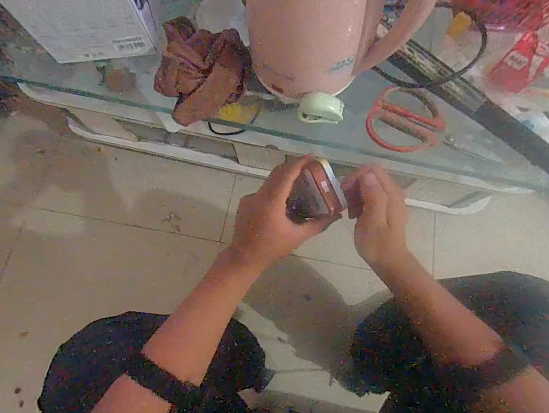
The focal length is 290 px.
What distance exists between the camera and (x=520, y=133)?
386 millimetres

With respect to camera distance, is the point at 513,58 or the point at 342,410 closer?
the point at 513,58

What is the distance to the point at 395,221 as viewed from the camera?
317 millimetres

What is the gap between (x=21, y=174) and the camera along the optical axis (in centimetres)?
101.8

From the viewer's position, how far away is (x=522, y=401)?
293 millimetres

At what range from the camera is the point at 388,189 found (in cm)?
31.4

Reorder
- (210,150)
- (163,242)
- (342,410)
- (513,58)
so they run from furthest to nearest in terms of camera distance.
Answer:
(163,242), (210,150), (342,410), (513,58)

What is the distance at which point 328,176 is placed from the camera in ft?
1.083

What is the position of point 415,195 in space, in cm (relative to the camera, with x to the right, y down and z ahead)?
(36.9, -2.9, 75.2)

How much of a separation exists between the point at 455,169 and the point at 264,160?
457mm

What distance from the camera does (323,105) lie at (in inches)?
15.45

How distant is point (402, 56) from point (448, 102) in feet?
0.303

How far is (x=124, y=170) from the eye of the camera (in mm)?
936

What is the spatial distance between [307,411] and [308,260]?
0.356 m

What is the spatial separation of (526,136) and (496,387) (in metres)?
0.313

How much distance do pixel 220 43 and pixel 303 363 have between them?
740 mm

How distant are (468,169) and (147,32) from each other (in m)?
0.494

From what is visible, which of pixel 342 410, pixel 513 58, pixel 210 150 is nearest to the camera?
pixel 513 58

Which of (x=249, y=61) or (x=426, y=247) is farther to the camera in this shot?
(x=426, y=247)

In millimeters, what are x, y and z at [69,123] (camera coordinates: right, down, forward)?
(-598, -243, 842)

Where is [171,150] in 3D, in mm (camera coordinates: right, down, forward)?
(-294, -159, 824)

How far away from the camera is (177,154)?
2.726 feet
